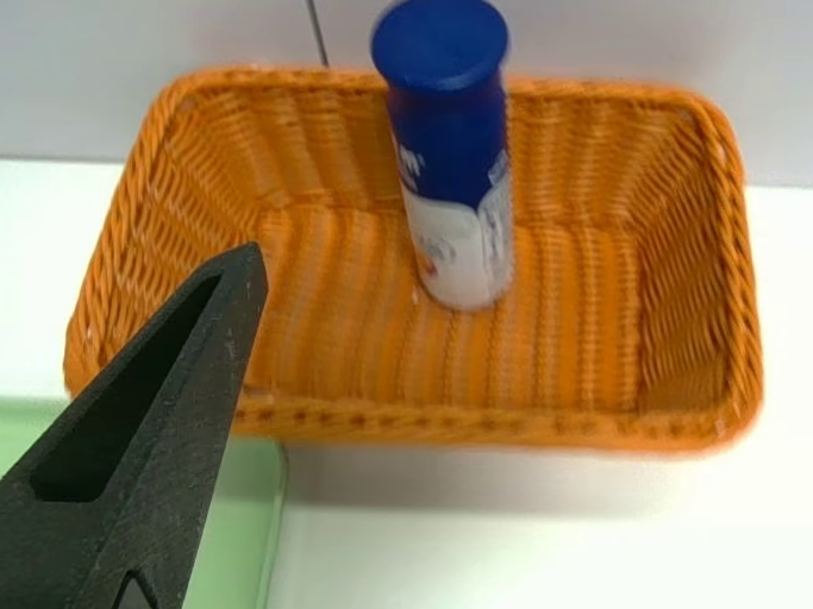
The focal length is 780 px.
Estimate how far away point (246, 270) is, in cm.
11.0
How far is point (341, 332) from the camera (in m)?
0.423
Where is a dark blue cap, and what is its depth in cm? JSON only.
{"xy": [441, 31], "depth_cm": 28.7}
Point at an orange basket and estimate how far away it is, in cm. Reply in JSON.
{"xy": [605, 362], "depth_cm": 41.5}
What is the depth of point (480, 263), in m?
0.379
